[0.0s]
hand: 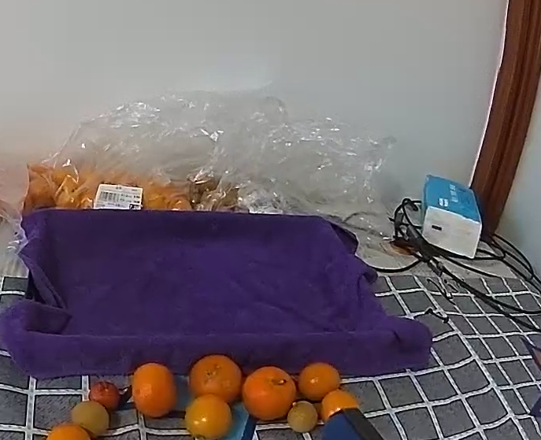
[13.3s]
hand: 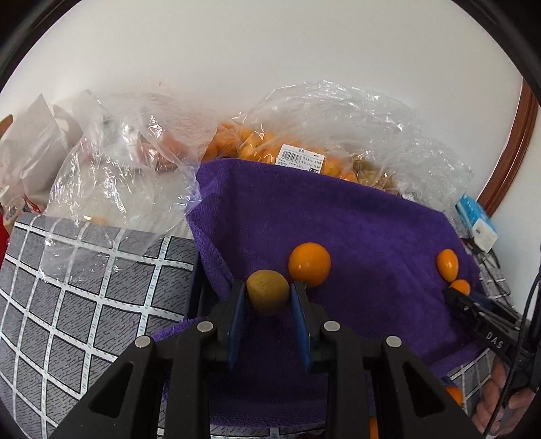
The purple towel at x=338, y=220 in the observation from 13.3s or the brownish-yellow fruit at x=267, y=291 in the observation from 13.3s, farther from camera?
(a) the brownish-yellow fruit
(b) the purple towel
b
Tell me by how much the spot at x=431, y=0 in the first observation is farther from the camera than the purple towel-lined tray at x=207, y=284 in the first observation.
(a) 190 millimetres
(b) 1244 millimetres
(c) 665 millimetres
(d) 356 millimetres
a
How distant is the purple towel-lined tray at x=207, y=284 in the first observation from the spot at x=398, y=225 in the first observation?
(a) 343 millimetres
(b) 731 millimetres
a
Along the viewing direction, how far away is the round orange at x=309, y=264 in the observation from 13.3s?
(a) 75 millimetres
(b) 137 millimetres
b
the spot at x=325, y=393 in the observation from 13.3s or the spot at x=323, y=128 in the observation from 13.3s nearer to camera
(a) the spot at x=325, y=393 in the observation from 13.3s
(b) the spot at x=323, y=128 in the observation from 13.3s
a
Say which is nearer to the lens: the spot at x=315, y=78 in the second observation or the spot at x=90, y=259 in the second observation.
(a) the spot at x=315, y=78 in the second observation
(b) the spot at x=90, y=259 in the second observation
b
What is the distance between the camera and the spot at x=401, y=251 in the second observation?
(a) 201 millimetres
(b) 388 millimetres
a
